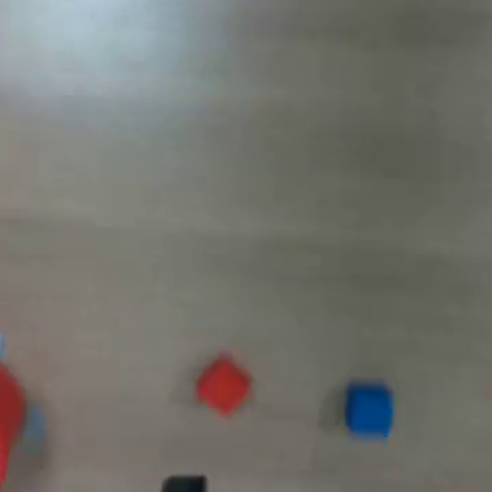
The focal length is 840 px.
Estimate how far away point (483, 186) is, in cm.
53.9
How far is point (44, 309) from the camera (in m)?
0.542
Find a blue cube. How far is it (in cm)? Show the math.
Position in the image: (370, 398)
Edge pixels: (370, 382), (370, 437)
Size in the image = 437 - 382 = 55 px
Real size ≈ 3.7 cm
Depth = focal length * real size / size in the image = 840 * 3.7 / 55 = 56.5 cm
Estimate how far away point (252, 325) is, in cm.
54.9
